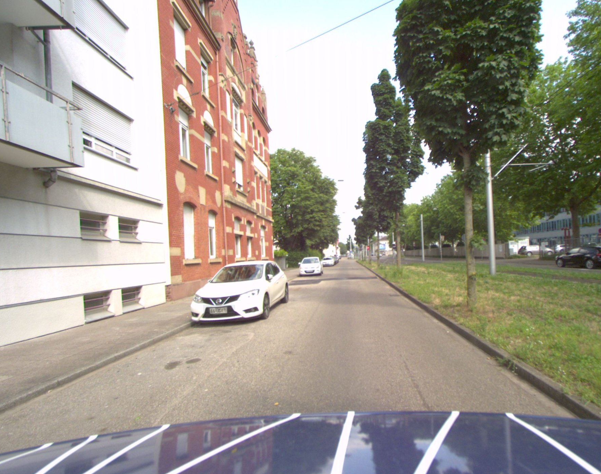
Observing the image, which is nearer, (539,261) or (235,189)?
(235,189)

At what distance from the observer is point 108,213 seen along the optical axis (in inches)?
376

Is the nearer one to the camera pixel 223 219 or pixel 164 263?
pixel 164 263

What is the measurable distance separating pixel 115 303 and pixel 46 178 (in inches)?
140

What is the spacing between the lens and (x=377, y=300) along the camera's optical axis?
10770 millimetres

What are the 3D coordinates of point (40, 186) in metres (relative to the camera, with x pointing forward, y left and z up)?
(7.69, 5.38, 1.03)

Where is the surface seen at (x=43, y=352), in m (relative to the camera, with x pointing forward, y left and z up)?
(6.62, 4.75, -2.22)

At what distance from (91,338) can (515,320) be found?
9174mm

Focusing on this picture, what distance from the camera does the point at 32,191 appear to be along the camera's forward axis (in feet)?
24.7

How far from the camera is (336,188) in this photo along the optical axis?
45950mm

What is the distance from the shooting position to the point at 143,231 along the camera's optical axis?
1091 cm

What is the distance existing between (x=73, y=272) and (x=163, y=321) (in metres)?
2.31

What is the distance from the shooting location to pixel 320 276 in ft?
78.5

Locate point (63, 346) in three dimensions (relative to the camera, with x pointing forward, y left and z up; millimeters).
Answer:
(6969, 4647, -2234)

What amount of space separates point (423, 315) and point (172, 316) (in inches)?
287

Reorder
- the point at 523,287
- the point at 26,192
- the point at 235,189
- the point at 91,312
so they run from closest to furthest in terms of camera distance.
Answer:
the point at 26,192 → the point at 91,312 → the point at 523,287 → the point at 235,189

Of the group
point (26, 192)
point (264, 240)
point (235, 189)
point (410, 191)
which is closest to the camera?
point (26, 192)

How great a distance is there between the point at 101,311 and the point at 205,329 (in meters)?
3.06

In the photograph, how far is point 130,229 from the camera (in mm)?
10479

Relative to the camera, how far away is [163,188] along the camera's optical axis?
477 inches

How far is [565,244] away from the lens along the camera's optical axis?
24.1 m

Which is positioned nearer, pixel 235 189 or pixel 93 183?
pixel 93 183

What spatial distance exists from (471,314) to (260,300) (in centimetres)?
489
